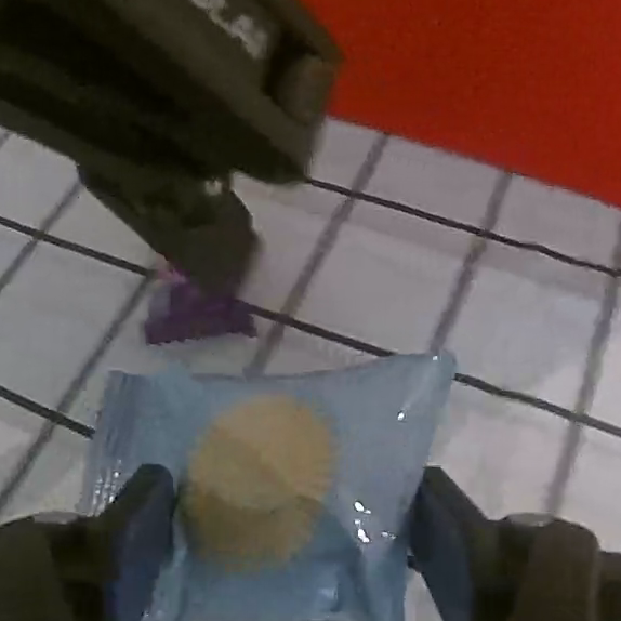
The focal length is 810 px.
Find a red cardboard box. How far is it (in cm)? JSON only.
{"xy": [609, 26], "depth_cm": 17.2}
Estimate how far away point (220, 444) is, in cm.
14.3
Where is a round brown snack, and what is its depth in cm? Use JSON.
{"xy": [260, 470], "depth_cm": 13.6}
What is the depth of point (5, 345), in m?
0.201
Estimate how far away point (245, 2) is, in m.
0.085
